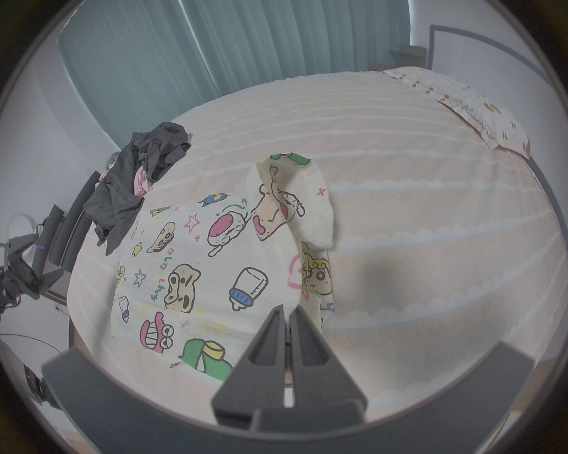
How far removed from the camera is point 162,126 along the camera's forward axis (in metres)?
0.394

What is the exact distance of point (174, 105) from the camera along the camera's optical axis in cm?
102.4

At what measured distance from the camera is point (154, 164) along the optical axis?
33.9 cm

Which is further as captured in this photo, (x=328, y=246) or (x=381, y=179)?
(x=381, y=179)

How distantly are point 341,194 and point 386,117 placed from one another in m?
0.285

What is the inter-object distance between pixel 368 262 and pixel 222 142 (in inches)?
16.22

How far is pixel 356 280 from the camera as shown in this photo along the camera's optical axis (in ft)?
0.435

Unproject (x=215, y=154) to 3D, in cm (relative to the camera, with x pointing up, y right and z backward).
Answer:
(17.0, -16.0, -31.8)

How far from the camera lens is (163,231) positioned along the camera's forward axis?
0.592 ft

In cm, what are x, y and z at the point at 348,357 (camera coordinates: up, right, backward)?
(-11.0, 5.5, -10.0)

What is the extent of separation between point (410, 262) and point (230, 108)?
793mm

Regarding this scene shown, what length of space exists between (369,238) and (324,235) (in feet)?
0.195

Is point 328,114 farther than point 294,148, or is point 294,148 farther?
point 328,114

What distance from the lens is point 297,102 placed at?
39.9cm

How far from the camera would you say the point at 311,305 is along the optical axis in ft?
0.351

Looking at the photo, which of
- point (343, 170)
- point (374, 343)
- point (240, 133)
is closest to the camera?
point (374, 343)

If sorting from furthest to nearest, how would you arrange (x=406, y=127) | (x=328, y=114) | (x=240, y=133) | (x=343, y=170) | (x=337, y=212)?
(x=240, y=133), (x=328, y=114), (x=406, y=127), (x=343, y=170), (x=337, y=212)

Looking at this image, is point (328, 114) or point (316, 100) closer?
point (328, 114)

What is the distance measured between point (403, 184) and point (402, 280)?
0.128 meters

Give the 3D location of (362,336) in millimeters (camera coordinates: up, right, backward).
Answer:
(-94, 68, -107)

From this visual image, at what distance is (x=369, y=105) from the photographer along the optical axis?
317mm

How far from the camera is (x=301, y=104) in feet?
1.257

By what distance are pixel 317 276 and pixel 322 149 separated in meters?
0.210
